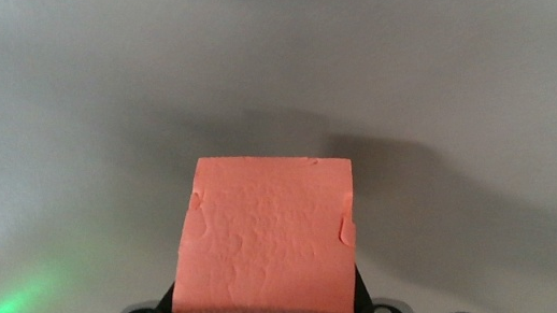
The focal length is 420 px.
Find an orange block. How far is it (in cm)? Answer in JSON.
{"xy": [265, 295], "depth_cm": 11.5}
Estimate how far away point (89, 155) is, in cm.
28.7
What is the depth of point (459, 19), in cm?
16.1
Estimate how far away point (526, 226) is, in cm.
18.1
